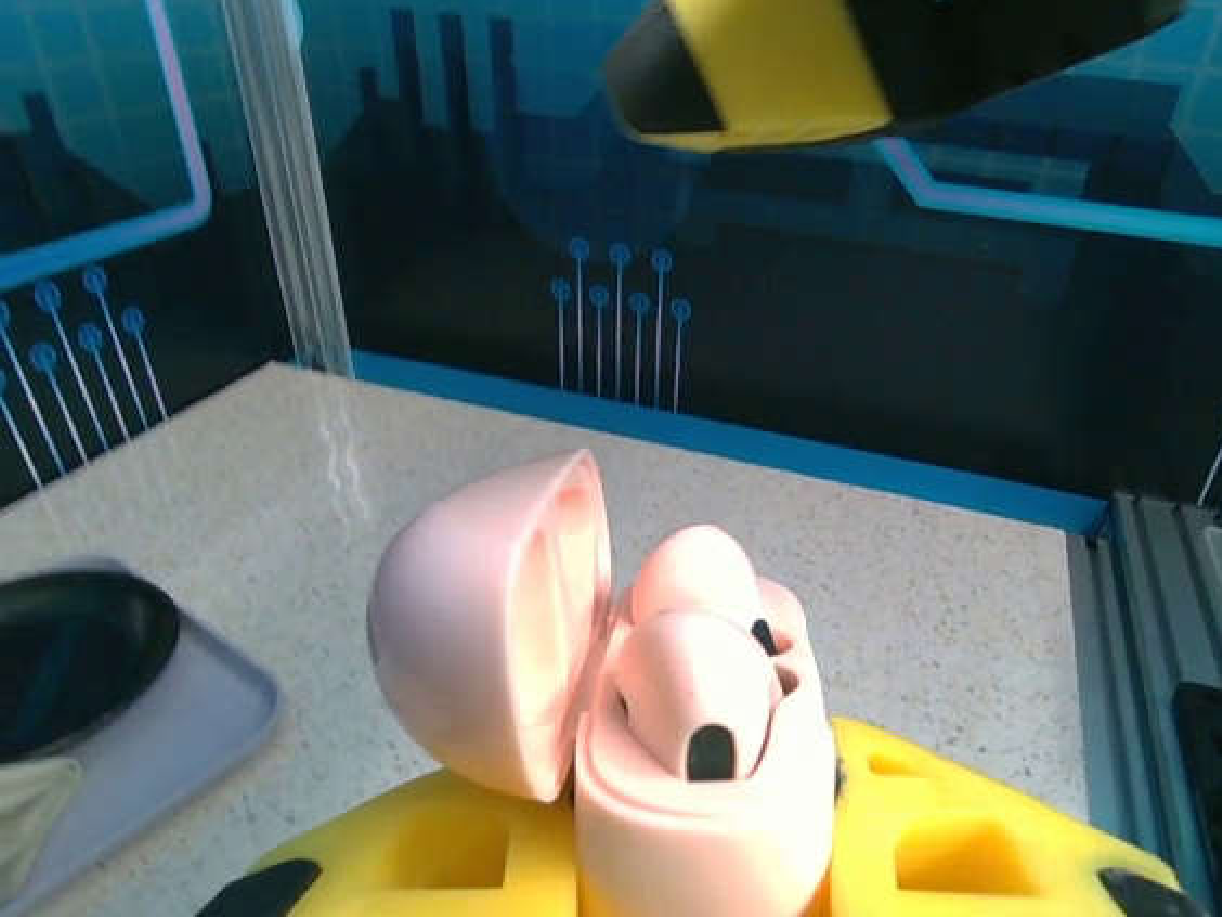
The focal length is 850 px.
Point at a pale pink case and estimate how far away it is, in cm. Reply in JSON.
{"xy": [527, 677], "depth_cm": 5.9}
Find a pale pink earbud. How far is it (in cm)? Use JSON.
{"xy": [696, 681], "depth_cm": 5.9}
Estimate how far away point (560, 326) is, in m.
0.748
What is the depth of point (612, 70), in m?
0.163
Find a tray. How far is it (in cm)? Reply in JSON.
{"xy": [209, 714], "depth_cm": 43.0}
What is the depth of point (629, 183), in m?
0.664
